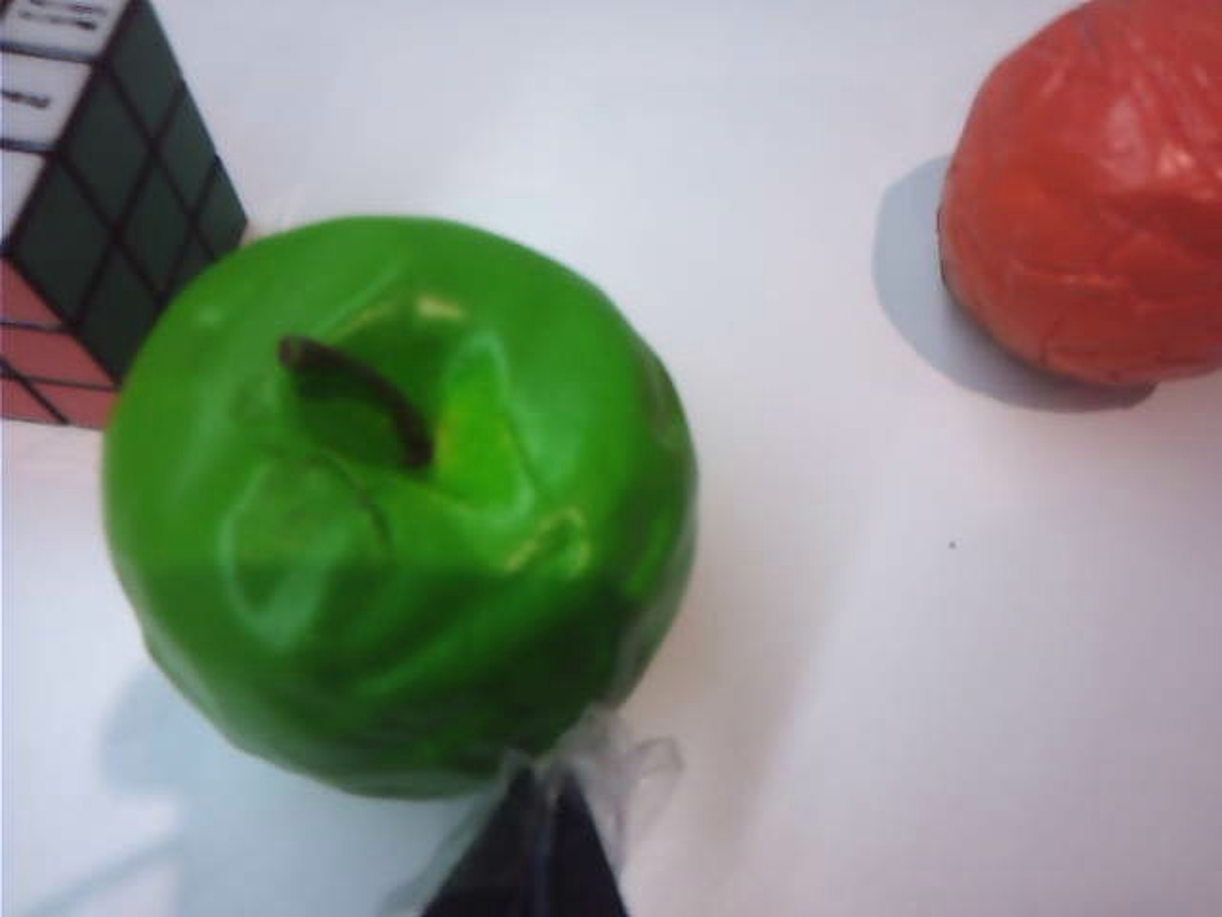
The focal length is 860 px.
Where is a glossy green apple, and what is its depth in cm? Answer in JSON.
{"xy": [401, 499], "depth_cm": 9.7}
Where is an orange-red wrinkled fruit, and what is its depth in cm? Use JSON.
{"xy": [1091, 191], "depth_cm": 14.5}
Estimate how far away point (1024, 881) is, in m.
0.151
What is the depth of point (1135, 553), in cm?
18.0
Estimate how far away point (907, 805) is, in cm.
15.5
